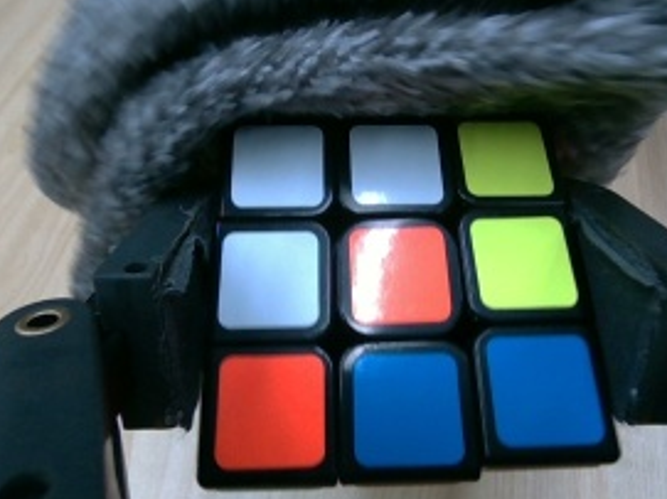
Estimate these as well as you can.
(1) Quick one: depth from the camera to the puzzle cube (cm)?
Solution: ~8.3 cm
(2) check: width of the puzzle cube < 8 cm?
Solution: Yes
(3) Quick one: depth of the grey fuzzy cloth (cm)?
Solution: ~9.7 cm
